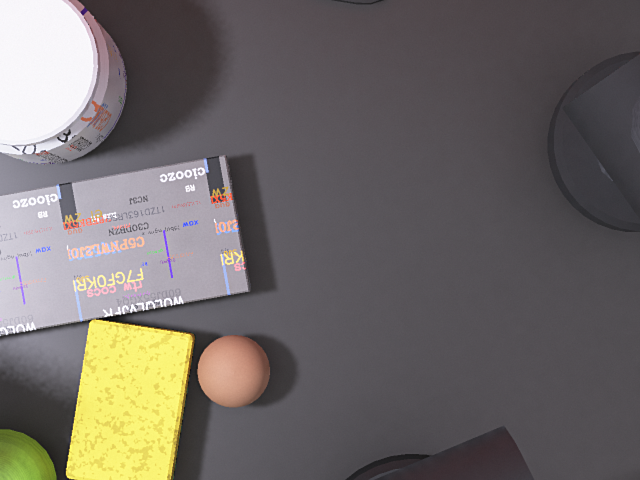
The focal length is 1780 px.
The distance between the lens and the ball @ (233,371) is 37.6 inches.
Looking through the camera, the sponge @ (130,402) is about 38.0 inches away.
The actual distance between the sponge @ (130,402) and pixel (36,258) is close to 3.7 inches.
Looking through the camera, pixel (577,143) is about 37.9 inches away.
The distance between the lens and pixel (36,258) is 38.2 inches.
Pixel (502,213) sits 39.2 inches from the camera.
